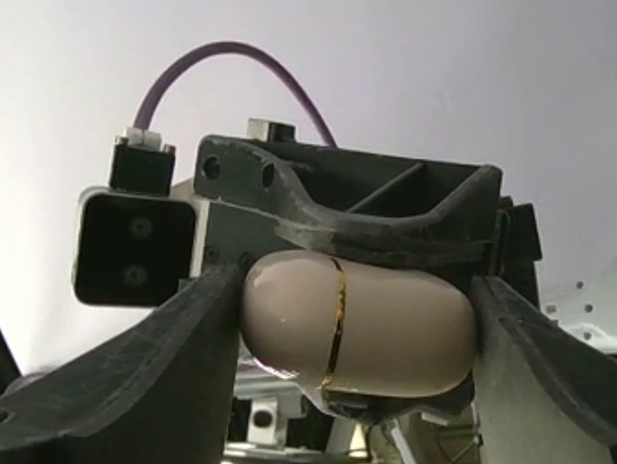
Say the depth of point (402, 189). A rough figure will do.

195 millimeters

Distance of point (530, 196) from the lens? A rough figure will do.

739 millimeters

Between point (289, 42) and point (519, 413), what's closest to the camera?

point (519, 413)

